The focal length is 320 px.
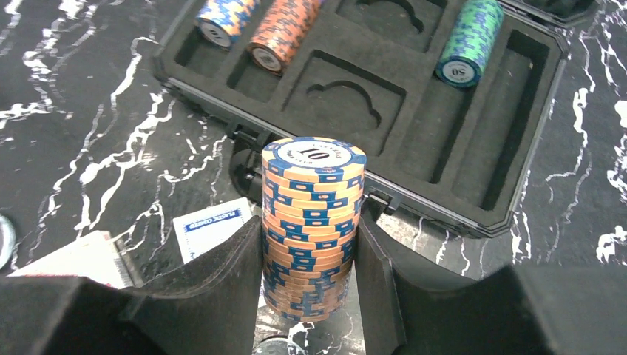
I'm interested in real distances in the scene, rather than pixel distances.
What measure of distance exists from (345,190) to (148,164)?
26.0 centimetres

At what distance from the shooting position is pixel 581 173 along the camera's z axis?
32.7 centimetres

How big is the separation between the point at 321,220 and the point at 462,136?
8.17 inches

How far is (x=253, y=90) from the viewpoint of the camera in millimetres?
293

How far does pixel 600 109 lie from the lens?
343 mm

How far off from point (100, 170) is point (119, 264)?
0.09 metres

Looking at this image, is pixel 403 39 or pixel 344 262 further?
pixel 403 39

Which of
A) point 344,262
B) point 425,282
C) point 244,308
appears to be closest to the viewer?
point 425,282

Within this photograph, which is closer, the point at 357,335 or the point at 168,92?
the point at 357,335

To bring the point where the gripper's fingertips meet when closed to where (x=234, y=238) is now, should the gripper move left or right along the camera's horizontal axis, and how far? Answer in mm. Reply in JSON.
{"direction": "left", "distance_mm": 20}

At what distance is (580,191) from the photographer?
0.32 meters

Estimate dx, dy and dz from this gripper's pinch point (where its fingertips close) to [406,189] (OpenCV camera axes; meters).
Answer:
(0.082, -0.010, 0.110)

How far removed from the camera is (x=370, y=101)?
0.946ft

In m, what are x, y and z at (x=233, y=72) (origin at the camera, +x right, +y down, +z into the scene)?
(-0.070, -0.093, 0.276)

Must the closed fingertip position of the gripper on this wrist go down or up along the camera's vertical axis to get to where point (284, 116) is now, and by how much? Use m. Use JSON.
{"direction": "up", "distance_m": 0.071}

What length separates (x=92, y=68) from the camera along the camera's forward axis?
1.056 ft

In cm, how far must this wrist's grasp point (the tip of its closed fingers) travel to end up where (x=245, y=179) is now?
14.7

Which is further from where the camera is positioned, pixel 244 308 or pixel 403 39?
pixel 403 39

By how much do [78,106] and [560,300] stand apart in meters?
0.39

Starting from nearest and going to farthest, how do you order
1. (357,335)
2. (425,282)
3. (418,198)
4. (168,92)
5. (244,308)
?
(425,282), (244,308), (418,198), (357,335), (168,92)

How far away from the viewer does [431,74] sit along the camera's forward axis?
28.0 cm

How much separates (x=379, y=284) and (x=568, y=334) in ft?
0.21

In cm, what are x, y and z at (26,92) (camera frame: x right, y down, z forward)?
(-28.4, -8.7, 31.3)

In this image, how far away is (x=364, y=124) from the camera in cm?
29.1

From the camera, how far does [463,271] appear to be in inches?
11.85

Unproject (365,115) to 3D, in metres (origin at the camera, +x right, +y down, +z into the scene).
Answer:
(0.047, -0.060, 0.293)

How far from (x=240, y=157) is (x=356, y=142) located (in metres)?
0.10
